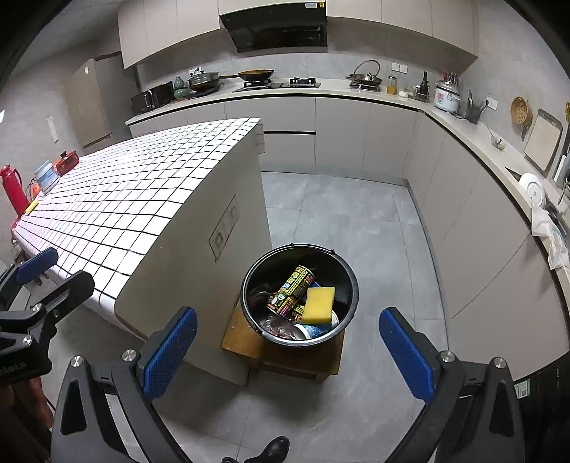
the spot at pixel (x=330, y=90) distance to camera	1331 mm
the spot at pixel (x=274, y=385) depth estimate	853 mm
spatial distance the spot at pixel (x=108, y=247) to the spot at pixel (x=110, y=157)	647 mm
farther one between the spot at pixel (x=378, y=197) and the spot at pixel (x=163, y=307)	The spot at pixel (x=378, y=197)
